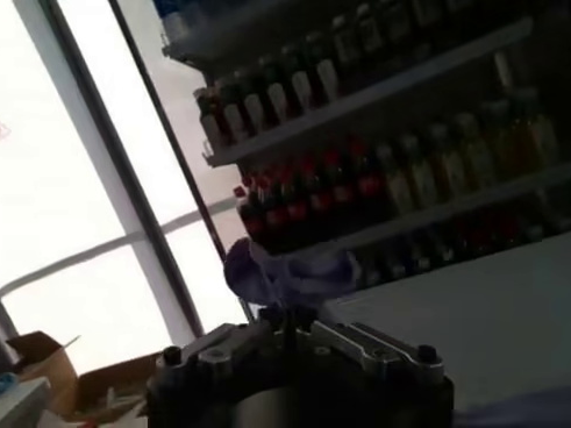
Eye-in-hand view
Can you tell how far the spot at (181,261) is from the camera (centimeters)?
About 199 centimeters
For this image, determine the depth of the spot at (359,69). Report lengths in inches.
About 41 inches
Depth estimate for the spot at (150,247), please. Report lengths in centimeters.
About 198 centimeters
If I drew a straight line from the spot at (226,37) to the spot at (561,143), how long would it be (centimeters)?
About 97 centimeters
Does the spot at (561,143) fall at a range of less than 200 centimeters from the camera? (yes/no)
Yes
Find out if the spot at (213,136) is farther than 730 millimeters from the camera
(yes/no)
Yes
